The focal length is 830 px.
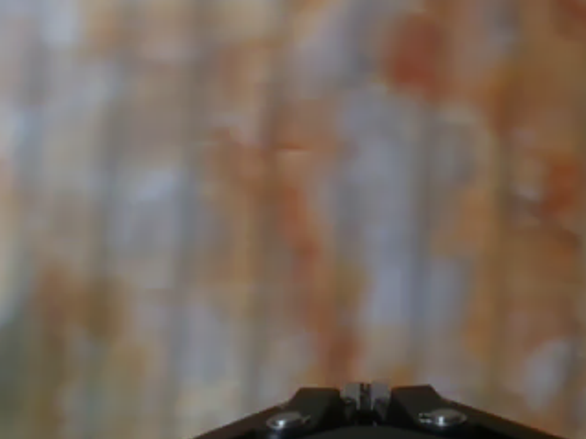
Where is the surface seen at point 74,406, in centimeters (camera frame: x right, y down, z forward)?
(-10.6, 9.1, 43.0)

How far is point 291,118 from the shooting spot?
41.6 centimetres

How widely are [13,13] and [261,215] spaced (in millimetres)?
159

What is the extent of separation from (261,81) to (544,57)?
0.469 ft

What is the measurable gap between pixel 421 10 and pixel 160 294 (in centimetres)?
19.3

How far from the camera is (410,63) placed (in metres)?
0.41

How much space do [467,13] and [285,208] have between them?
0.13 meters

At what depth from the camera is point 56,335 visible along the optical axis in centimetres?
42.9

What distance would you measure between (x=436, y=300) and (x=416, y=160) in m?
0.07

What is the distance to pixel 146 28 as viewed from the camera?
1.379 ft

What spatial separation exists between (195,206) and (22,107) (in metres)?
0.10

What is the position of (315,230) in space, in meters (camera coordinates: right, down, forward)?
(0.011, 0.006, 0.417)

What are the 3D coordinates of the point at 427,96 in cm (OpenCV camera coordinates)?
(6.7, -6.2, 40.9)

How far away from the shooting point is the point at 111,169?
42.4 centimetres

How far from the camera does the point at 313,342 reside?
1.375 feet

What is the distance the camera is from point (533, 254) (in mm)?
408

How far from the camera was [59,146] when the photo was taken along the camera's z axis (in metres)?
0.43

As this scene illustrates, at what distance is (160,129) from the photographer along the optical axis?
16.59 inches
